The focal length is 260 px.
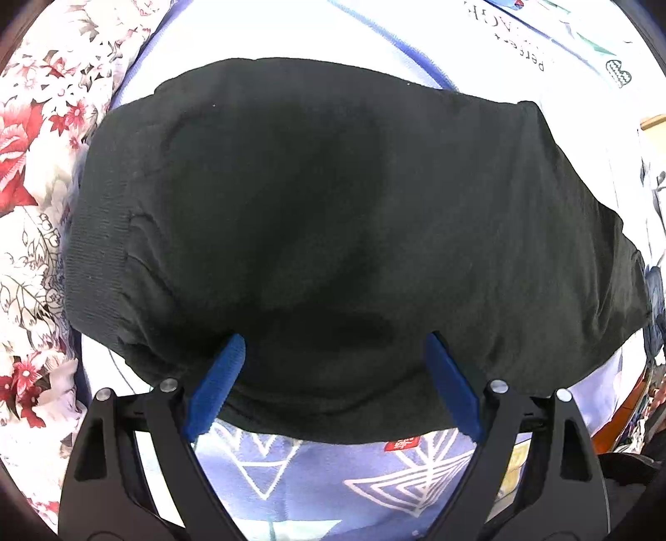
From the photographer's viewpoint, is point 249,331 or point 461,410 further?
point 249,331

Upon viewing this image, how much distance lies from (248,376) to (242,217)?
7.2 centimetres

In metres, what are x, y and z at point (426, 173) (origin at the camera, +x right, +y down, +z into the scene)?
(0.048, -0.046, 0.117)

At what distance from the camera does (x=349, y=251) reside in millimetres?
112

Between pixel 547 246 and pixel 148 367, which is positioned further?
pixel 547 246

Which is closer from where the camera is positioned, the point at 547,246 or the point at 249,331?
the point at 249,331

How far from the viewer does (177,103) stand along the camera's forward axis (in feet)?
0.318

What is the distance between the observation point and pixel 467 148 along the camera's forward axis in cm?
12.2

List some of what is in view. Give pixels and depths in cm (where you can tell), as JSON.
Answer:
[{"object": "blue patterned sheet", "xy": [291, 478]}, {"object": "black pants", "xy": [333, 208], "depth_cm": 11.1}]

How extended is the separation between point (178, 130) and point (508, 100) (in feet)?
0.771

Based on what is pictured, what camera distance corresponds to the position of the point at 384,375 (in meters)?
0.115

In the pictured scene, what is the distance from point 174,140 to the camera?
0.329 feet

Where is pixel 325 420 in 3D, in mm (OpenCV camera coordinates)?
(-3, 76, 110)

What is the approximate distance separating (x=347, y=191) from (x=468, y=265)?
0.240 ft

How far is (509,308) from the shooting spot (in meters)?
0.125

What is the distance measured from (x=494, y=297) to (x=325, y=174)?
0.112 m

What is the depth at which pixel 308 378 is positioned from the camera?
0.110 m

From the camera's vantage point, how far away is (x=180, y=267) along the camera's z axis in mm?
99
